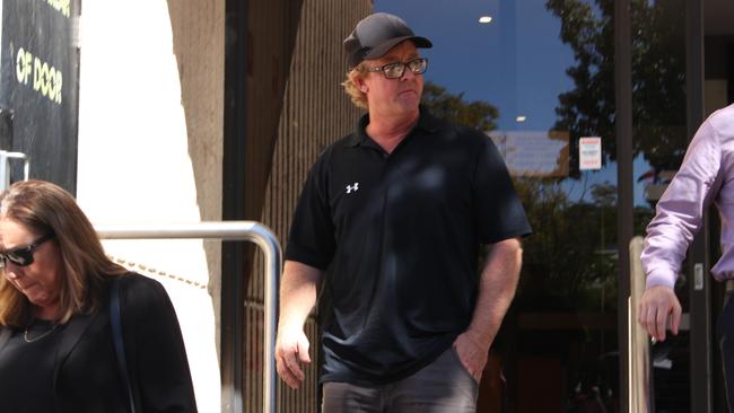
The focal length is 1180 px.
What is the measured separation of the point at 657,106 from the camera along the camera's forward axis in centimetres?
566

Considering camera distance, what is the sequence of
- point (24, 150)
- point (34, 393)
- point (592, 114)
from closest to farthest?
point (34, 393), point (24, 150), point (592, 114)

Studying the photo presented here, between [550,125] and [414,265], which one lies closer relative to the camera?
[414,265]

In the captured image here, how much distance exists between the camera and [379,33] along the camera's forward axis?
3418mm

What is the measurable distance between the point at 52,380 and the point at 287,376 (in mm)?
749

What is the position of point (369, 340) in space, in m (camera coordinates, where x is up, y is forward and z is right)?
(-0.36, 3.21, 0.01)

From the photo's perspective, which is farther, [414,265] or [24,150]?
[24,150]

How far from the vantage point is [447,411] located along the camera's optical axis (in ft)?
10.4

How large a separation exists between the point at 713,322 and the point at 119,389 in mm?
3496

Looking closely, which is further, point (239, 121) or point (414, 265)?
point (239, 121)

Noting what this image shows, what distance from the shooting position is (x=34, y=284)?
299 cm

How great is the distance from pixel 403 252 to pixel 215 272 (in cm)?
257

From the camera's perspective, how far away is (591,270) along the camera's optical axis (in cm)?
568

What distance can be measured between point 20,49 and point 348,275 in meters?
1.68

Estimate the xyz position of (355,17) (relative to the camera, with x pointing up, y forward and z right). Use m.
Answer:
(0.96, 6.01, -0.06)

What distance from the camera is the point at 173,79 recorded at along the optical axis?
18.7 ft

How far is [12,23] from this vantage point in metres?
4.22

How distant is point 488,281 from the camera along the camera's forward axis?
327cm

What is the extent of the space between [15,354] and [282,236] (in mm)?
3129

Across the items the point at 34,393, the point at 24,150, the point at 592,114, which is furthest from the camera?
the point at 592,114

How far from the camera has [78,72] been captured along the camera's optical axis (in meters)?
5.09

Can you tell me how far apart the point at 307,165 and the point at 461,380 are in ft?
9.83

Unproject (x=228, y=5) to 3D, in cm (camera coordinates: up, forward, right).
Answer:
(100, 588, -69)
